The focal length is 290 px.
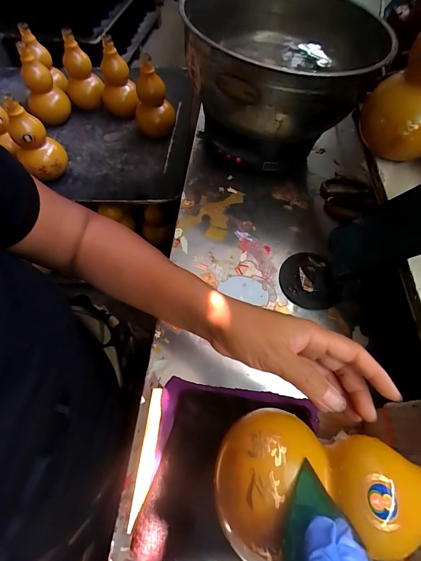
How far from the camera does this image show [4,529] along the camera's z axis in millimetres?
238

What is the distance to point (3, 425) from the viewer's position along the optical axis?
7.77 inches

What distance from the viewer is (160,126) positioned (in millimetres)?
722

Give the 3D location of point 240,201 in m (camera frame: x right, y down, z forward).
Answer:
(0.053, -0.139, 0.503)

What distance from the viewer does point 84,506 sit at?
0.340m

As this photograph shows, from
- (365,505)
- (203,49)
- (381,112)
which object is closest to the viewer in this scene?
(365,505)

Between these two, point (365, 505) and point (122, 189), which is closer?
point (365, 505)

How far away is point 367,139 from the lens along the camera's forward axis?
358 millimetres

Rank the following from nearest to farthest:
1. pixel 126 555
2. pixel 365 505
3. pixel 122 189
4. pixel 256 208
pixel 365 505, pixel 126 555, pixel 256 208, pixel 122 189

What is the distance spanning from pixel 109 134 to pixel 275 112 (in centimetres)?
53.6

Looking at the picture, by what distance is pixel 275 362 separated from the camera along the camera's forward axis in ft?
0.706

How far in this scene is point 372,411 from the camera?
237 millimetres

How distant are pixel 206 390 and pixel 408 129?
358 millimetres

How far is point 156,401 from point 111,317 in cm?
21.8

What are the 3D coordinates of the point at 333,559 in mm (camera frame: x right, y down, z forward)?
(63, 141, 145)

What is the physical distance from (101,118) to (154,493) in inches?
33.05

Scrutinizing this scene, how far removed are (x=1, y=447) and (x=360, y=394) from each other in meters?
0.278

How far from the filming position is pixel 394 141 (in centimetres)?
33.5

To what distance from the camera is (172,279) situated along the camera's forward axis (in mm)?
279

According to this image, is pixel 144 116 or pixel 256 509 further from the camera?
pixel 144 116

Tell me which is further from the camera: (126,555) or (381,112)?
(381,112)

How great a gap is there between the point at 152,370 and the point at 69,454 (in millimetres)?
130

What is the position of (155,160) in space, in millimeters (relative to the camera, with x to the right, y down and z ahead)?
(-133, -294, 698)
